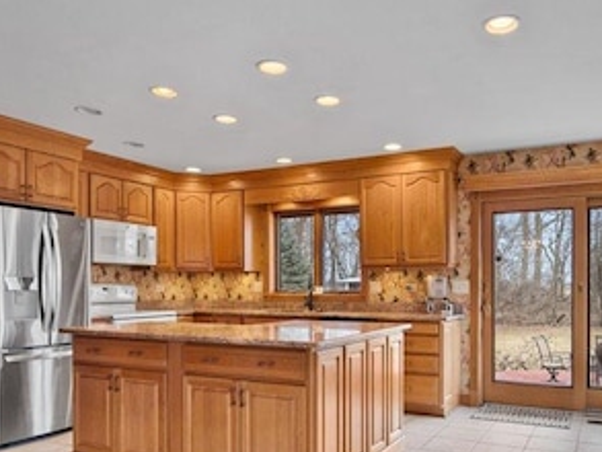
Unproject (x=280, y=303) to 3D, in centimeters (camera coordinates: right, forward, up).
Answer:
(-20, 628, -93)

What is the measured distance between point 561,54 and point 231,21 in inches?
70.9

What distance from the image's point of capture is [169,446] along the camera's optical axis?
3.08 m

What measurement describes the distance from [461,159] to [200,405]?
3.59m

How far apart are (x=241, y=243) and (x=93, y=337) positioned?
2913 millimetres

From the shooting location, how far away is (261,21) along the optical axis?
2812 mm

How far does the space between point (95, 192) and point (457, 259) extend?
11.8 ft

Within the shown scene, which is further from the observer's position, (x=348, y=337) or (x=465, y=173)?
(x=465, y=173)

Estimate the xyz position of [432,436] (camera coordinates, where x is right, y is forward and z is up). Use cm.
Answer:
(106, 404, -169)

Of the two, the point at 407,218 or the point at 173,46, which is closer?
the point at 173,46

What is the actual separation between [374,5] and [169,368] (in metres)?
2.20

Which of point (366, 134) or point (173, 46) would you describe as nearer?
point (173, 46)

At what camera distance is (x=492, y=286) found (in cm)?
519

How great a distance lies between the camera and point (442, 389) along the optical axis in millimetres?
4674

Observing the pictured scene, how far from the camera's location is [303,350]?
2.69 m

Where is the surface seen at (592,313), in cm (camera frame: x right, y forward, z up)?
(275, 472, -82)

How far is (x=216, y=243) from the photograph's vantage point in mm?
6408

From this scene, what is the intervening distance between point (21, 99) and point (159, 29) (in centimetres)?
168

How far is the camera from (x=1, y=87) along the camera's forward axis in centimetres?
389

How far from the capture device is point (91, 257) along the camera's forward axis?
5077 millimetres

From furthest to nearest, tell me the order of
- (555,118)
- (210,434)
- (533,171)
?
(533,171)
(555,118)
(210,434)

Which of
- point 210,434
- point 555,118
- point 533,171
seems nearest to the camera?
point 210,434

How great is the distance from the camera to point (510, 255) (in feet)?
16.9
